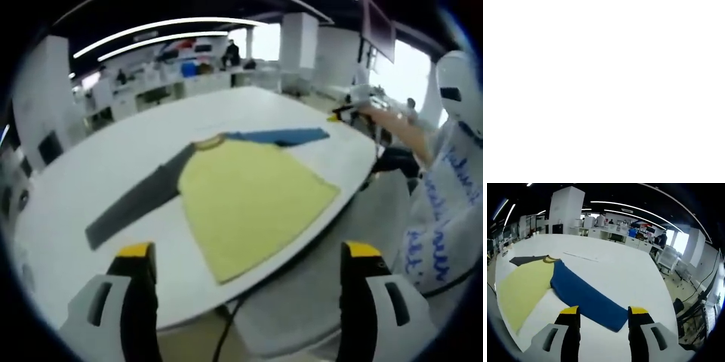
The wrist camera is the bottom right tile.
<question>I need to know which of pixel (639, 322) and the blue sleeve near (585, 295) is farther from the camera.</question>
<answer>The blue sleeve near (585, 295) is the more distant one.</answer>
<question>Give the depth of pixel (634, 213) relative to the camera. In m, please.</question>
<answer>Somewhere near 4.569 m.</answer>
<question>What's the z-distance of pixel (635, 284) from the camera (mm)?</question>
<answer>351 mm or so.</answer>
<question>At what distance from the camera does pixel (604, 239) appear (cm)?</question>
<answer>268.4 cm.</answer>
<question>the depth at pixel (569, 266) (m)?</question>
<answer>Depth: 0.378 m.</answer>
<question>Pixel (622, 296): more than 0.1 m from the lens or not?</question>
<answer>Yep.</answer>
